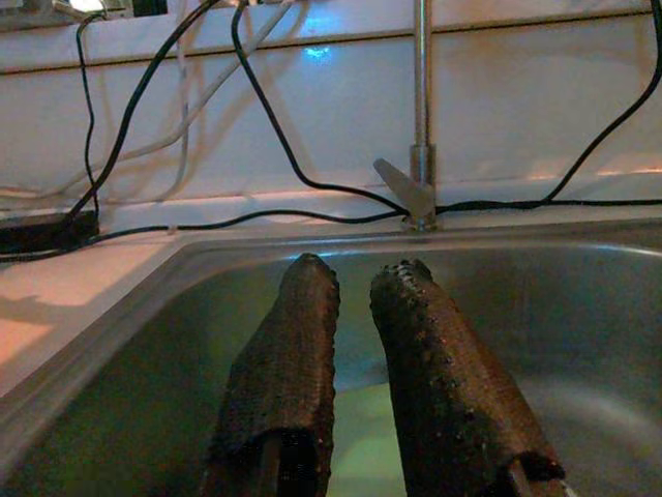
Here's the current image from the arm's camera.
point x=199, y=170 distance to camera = 48.9 centimeters
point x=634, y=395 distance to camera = 37.6 centimeters
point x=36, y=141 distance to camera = 48.1 centimeters
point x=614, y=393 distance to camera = 38.8 centimeters
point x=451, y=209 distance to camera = 47.5 centimeters
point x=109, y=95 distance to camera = 45.2 centimeters
